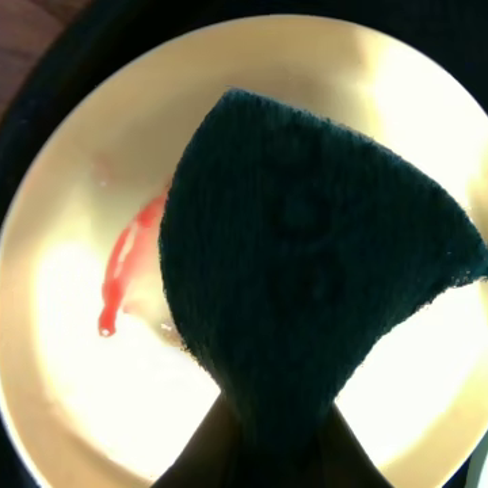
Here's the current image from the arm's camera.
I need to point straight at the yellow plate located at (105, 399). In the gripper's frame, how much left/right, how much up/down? left 2.2 inches; down 1.5 inches
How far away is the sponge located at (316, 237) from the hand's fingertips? approximately 1.7 inches
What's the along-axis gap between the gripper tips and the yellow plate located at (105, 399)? approximately 1.5 inches
